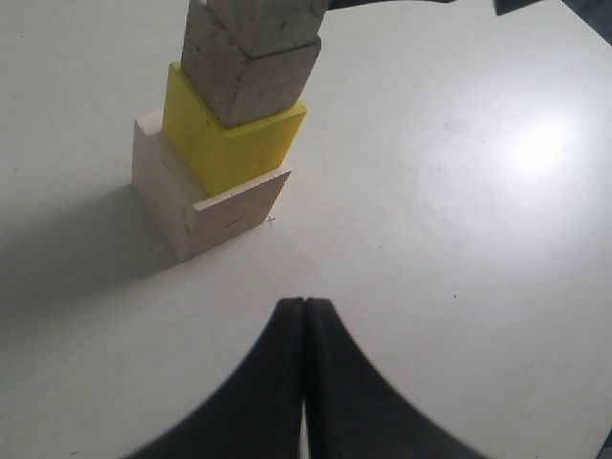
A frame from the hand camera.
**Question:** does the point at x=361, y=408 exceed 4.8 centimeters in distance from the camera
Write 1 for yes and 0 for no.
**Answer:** 1

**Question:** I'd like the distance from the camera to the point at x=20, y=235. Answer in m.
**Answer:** 0.334 meters

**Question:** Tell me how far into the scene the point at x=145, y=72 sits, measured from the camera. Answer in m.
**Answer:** 0.446 meters

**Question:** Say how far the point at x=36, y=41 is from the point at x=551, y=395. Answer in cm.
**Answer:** 54.4 centimeters

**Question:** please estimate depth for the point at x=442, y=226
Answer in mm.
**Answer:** 462 millimeters

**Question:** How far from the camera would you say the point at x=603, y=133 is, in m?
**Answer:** 0.640 meters

